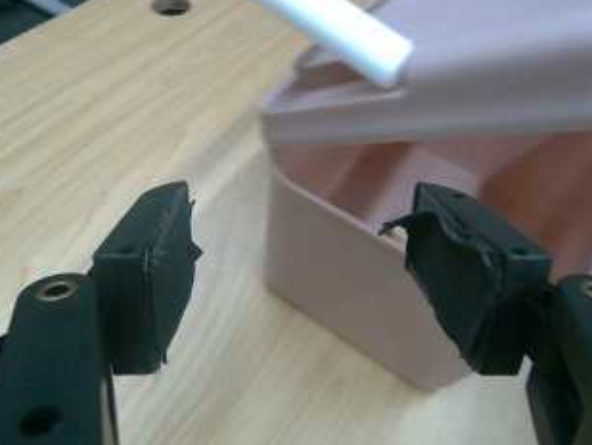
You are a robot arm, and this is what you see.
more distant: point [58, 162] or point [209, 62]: point [209, 62]
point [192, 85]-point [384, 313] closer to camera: point [384, 313]
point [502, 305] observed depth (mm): 79
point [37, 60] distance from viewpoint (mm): 420
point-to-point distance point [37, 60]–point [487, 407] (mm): 513
